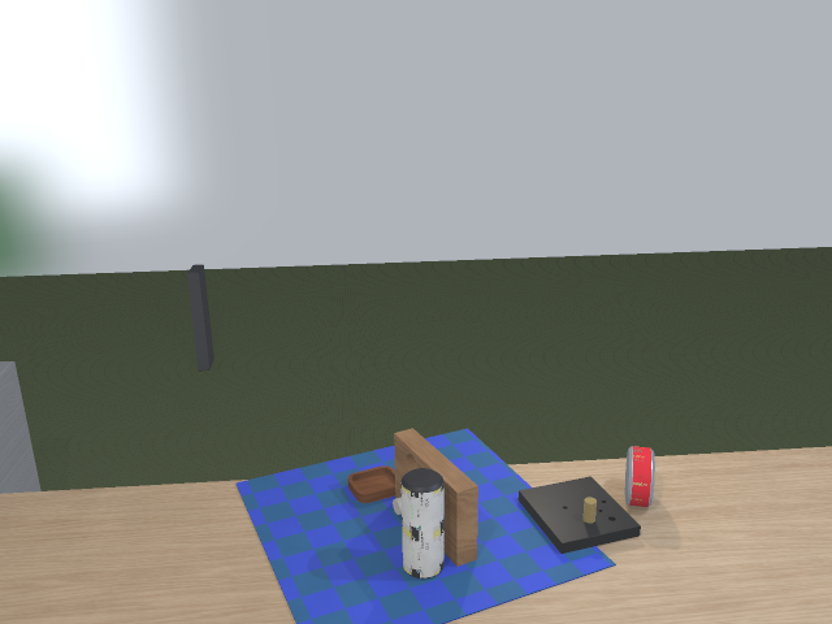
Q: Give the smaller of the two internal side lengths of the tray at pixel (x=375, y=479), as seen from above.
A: about 5 cm
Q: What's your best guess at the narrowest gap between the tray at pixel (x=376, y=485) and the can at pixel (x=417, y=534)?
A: about 14 cm
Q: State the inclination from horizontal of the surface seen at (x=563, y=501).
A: about 1 degree
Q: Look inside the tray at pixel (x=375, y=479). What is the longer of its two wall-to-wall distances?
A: about 6 cm
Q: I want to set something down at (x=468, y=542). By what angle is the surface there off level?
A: about 90 degrees
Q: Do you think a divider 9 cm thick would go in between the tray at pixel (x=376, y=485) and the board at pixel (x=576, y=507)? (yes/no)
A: yes
